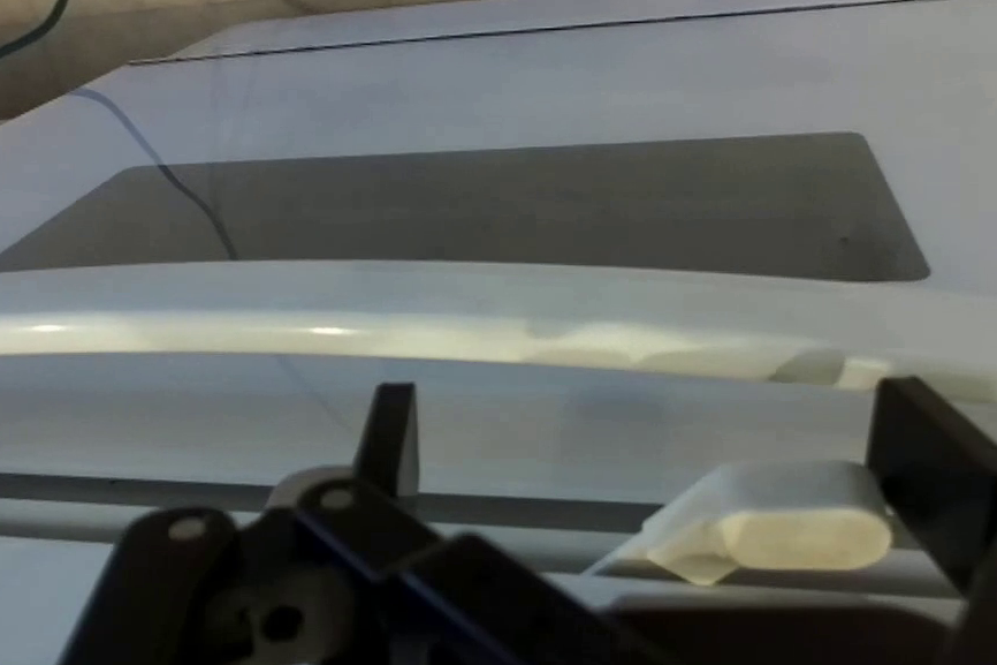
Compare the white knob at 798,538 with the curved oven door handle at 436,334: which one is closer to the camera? The white knob
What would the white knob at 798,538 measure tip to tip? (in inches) 2 inches
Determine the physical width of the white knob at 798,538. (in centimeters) 2 centimeters
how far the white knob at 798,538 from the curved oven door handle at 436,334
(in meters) 0.09 meters
